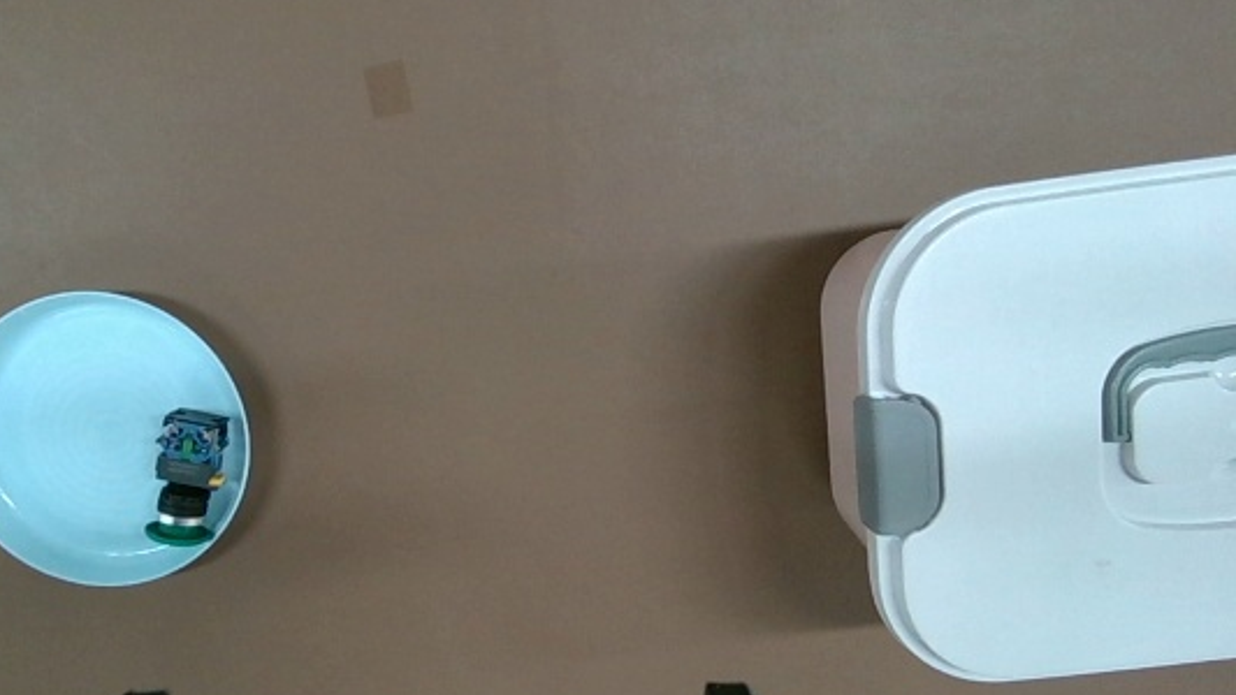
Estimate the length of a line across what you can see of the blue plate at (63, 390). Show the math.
Physical size: about 18.3 cm
Edge pixels: (97, 293), (97, 584)
Apparent size = 584 - 293 = 291 px
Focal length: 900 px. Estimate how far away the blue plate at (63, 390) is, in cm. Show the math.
Depth = focal length * physical size / apparent size = 900 * 18.3 / 291 = 56.6 cm
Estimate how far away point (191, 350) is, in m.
0.549
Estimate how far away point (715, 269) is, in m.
0.547
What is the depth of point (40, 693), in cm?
59.1
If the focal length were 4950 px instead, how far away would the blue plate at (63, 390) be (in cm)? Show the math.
Depth = focal length * physical size / apparent size = 4950 * 18.3 / 291 = 311.3 cm
